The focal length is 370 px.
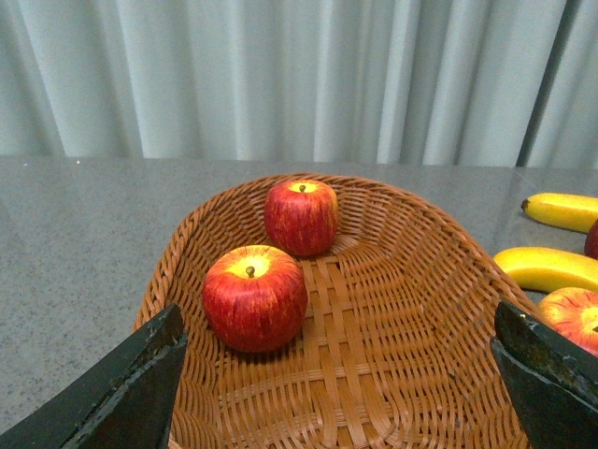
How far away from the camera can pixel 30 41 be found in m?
0.560

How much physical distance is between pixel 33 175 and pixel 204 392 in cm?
52.6

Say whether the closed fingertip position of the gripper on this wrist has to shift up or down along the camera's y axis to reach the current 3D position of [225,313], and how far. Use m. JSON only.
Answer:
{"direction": "down", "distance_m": 0.031}

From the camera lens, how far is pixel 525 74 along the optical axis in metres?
0.564

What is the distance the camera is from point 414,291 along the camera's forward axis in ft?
1.047

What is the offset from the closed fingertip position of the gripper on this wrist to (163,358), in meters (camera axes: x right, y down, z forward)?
(-0.041, 0.009, -0.015)

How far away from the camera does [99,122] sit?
0.638m

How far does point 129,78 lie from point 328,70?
1.031 ft

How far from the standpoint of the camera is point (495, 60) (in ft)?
1.894

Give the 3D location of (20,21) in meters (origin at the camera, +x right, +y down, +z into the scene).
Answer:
(-0.421, -0.315, 0.559)

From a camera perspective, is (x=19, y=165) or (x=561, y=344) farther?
(x=19, y=165)

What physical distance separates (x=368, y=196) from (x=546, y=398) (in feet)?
1.027

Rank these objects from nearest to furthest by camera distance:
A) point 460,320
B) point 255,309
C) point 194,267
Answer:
point 255,309 < point 460,320 < point 194,267

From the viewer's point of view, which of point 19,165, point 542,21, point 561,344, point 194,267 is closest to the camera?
point 561,344

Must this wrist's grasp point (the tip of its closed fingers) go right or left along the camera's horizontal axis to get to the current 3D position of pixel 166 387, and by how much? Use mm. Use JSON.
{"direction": "left", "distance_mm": 41}

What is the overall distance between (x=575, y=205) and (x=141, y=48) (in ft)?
2.040

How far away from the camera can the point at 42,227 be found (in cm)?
43.2

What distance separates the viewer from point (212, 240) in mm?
334

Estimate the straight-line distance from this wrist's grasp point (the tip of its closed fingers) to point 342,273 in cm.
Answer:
24.5

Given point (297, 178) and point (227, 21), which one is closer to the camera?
point (297, 178)

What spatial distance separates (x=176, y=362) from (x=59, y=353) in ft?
0.778

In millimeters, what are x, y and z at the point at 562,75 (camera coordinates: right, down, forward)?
(404, -237, 568)

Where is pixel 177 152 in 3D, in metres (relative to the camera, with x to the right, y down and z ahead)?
(-0.213, -0.134, 0.649)

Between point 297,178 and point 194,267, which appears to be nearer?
point 194,267

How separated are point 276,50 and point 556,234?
0.471m

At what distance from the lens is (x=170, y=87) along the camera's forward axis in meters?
0.597

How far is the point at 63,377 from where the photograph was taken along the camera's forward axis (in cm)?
25.4
